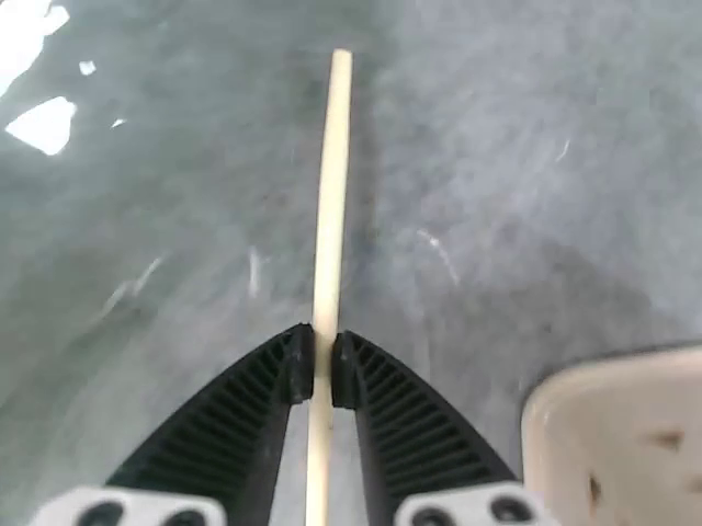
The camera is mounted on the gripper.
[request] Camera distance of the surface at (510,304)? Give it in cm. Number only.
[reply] 13.8
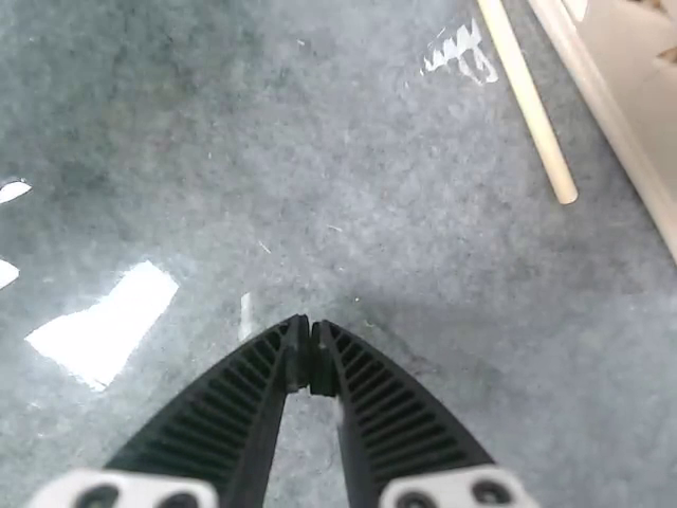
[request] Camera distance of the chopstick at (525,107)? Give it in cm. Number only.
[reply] 14.5
